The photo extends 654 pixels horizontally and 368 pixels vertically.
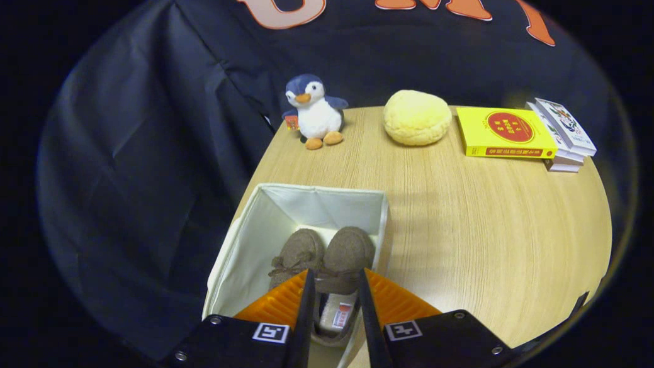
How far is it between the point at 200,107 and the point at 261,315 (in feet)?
3.218

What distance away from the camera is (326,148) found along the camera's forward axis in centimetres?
57.4

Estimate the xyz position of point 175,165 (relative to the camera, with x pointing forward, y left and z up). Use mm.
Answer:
(667, 610, 92)

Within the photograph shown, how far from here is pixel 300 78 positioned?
1.530 ft

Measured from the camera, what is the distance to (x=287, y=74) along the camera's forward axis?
0.729 m

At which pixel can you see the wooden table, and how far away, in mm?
(481,231), 302 mm

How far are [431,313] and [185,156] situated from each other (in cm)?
93.9

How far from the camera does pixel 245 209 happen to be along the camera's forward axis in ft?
0.902

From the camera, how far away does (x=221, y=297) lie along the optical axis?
21.4cm

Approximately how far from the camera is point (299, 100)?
48.0cm

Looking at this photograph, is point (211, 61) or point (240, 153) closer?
point (211, 61)

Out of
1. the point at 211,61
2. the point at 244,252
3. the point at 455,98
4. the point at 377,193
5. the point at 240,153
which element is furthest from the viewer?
the point at 240,153

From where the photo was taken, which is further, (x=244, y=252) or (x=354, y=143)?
(x=354, y=143)

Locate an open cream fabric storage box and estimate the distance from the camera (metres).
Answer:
(242, 257), 0.257 metres

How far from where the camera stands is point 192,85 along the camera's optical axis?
2.199 feet

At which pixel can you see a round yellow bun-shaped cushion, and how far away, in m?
(417, 116), 0.406 m

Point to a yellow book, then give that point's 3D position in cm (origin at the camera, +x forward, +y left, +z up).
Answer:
[505, 131], at (35.7, -44.1, 15.6)

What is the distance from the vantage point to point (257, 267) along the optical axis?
288 millimetres

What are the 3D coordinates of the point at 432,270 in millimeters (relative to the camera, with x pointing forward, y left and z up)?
(295, -182, -172)

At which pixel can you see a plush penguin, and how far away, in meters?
(313,112), 0.521 meters

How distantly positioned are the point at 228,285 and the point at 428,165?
0.474m

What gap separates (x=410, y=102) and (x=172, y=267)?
0.969m
